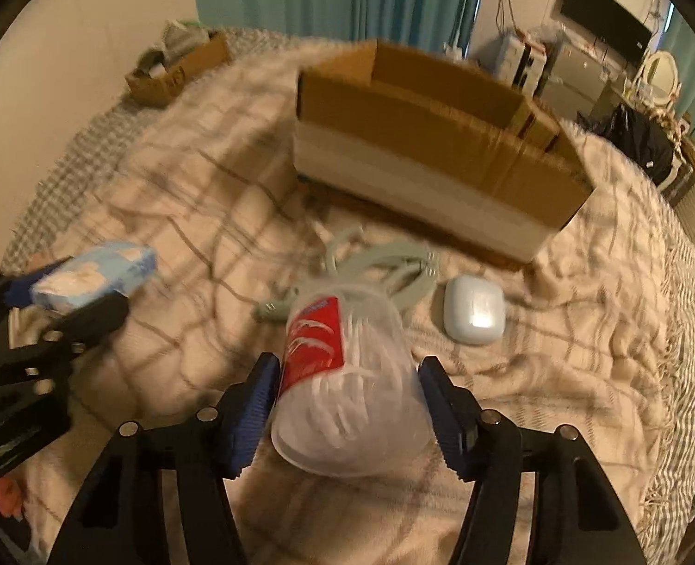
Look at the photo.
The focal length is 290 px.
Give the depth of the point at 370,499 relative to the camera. Approximately 10.3cm
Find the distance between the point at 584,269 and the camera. Approximately 22.0cm
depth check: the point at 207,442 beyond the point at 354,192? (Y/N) N
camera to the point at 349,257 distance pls Approximately 20.6cm
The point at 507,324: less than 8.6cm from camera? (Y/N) N
